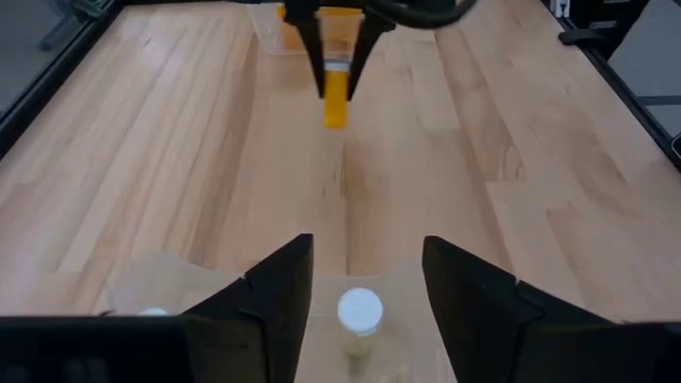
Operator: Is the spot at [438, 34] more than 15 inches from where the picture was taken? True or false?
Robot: true
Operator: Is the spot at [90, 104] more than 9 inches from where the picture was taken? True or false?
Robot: true
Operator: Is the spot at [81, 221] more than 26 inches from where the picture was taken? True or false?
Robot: false
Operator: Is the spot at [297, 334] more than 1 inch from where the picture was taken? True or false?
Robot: true
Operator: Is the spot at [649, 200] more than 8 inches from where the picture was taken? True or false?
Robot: true
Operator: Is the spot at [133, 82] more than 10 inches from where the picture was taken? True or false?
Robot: true
